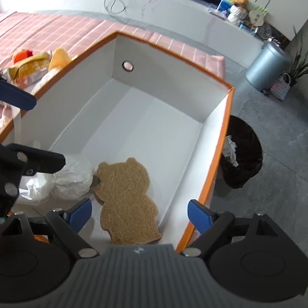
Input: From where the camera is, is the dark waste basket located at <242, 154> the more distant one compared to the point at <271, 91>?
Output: nope
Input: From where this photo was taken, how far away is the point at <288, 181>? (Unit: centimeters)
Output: Somewhere near 91.8 centimeters.
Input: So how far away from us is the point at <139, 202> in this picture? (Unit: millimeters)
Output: Somewhere near 228 millimeters.
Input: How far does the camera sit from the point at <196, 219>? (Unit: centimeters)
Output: Depth: 11.0 centimeters.
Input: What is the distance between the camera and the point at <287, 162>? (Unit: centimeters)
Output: About 97.9 centimeters from the camera.
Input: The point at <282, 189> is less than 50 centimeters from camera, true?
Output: nope
